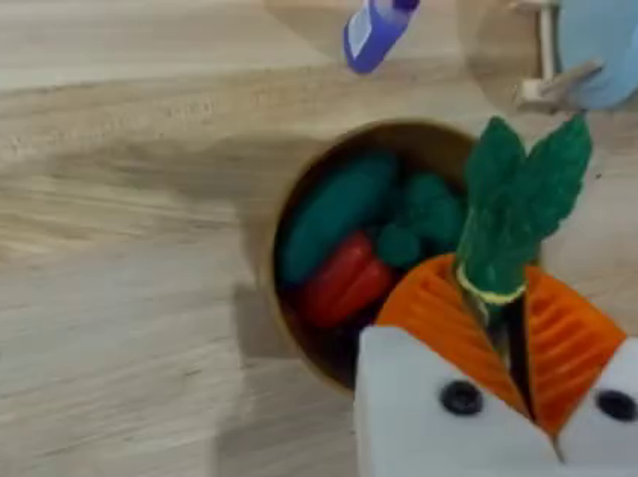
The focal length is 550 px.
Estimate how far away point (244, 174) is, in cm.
34.7
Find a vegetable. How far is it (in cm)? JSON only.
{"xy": [352, 280], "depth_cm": 29.2}
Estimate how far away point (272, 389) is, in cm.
33.8
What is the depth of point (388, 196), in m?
0.301
